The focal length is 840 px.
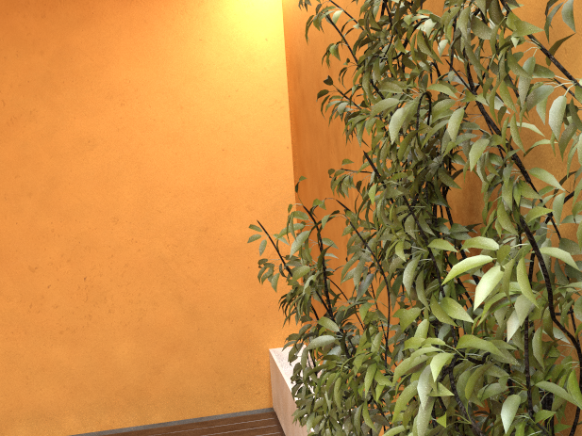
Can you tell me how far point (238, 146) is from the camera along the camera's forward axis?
219 inches

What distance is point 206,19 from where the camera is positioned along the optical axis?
5.45 meters

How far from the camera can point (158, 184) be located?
550 centimetres

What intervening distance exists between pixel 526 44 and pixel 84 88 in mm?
3950

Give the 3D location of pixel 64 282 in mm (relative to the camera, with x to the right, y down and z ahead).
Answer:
(-1434, 410, 5477)

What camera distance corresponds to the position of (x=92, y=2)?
5.34m

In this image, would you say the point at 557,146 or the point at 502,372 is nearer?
the point at 502,372

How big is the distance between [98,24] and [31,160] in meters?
0.96

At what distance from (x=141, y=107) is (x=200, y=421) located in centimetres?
208

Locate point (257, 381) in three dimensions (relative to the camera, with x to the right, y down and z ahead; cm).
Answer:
(-22, 110, 573)

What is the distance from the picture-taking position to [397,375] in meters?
1.32

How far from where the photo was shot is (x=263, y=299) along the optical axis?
224 inches

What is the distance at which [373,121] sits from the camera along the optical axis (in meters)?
2.24

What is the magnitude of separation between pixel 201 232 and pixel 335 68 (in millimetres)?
1917

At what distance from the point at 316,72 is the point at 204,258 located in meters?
1.66

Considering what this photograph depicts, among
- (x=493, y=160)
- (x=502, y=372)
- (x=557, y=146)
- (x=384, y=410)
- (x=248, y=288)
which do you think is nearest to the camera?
(x=502, y=372)

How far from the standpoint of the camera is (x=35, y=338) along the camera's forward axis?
5.48m

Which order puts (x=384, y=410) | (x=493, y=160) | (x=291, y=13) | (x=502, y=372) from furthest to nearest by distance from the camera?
(x=291, y=13)
(x=384, y=410)
(x=493, y=160)
(x=502, y=372)

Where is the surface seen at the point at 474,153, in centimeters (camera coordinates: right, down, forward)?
(34, -12, 152)

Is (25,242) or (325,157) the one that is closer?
(325,157)

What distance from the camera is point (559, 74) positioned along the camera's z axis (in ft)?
5.82

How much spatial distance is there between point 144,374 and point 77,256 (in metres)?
0.89

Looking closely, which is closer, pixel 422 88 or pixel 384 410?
pixel 422 88
